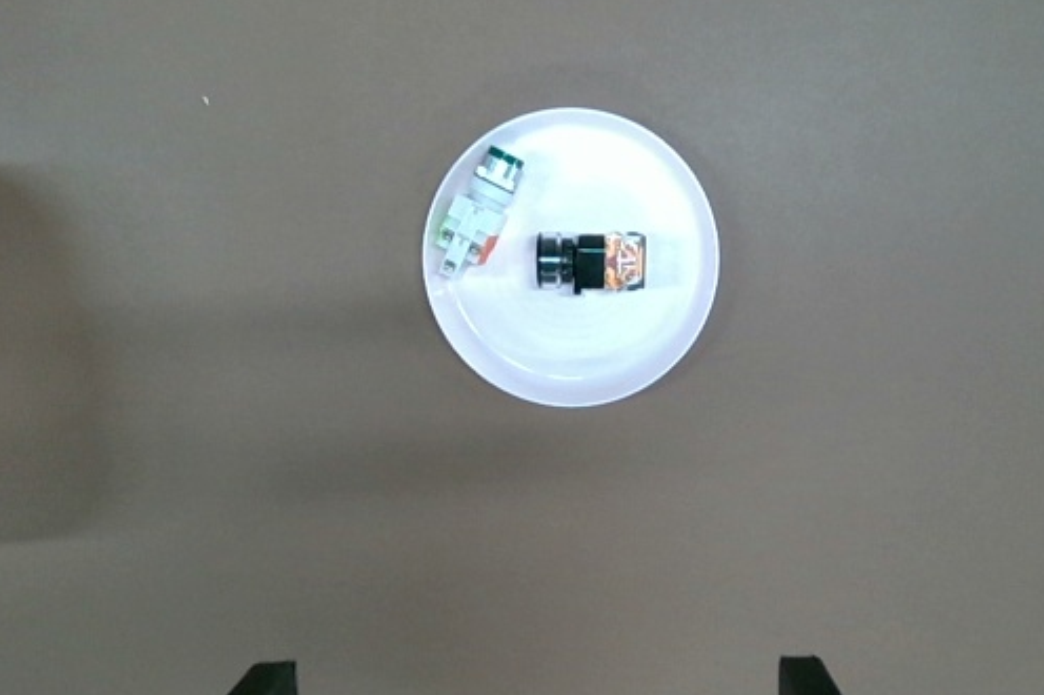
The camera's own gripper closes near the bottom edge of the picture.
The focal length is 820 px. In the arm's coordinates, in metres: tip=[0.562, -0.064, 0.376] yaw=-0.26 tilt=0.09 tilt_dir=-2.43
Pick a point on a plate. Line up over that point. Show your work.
Plate: at (556, 348)
Where the gripper would land: (598, 359)
Error right in the picture ≈ -0.027 m
Error up in the picture ≈ 0.007 m
Picture right, in the arm's axes = (cos(yaw), sin(yaw)) = (cos(-0.26), sin(-0.26)) = (0.966, -0.257)
Picture up, in the arm's axes = (-sin(yaw), cos(yaw)) = (0.257, 0.966)
Move = error right × picture right + error up × picture up = -0.027 × (0.966, -0.257) + 0.007 × (0.257, 0.966) = (-0.024, 0.014) m
Target = tip + move = (0.562, -0.064) + (-0.024, 0.014) = (0.538, -0.050) m
Distance to move = √((-0.024)² + 0.014²) = 0.028 m
Lined up to begin with (within 0.02 m)? 0.028 ≥ 0.02, so no
